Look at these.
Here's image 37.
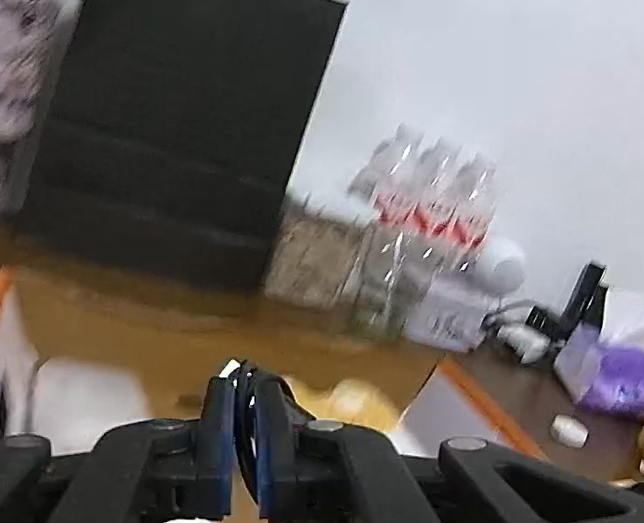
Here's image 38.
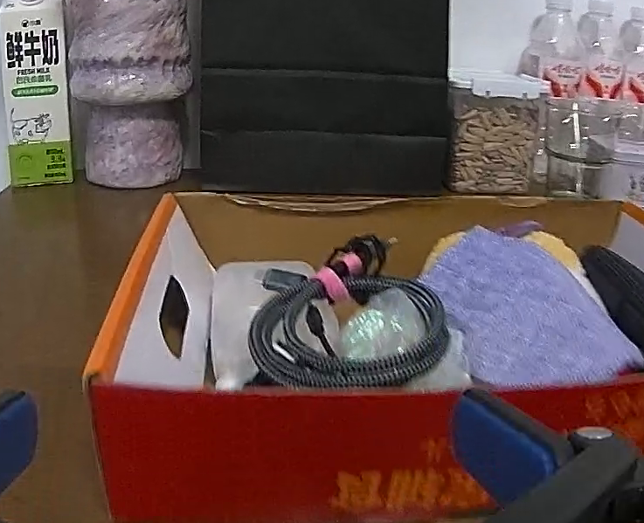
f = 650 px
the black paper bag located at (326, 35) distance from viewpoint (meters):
0.632
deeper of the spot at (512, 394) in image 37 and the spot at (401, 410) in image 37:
spot at (512, 394) in image 37
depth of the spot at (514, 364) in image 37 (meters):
0.802
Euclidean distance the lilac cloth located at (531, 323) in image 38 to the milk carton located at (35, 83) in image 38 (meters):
0.572
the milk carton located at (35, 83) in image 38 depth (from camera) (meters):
0.640
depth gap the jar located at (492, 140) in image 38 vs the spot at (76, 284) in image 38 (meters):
0.228
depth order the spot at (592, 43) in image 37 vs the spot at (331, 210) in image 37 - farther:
spot at (592, 43) in image 37
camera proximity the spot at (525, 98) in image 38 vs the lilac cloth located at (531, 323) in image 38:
lilac cloth located at (531, 323) in image 38
